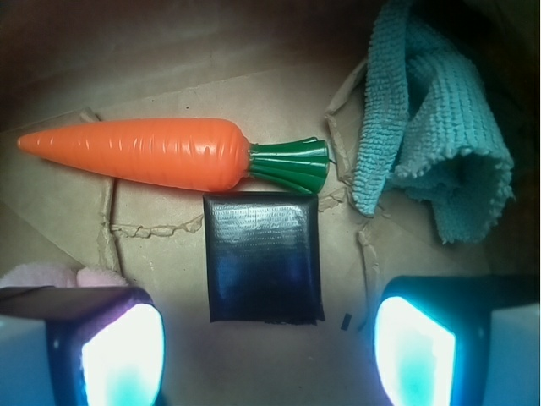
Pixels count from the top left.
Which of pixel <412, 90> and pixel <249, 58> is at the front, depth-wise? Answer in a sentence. That would be pixel <412, 90>.
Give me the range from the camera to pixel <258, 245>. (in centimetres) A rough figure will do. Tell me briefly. Looks like 10 centimeters.
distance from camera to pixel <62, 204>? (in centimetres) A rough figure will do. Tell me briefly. 12 centimeters, roughly.
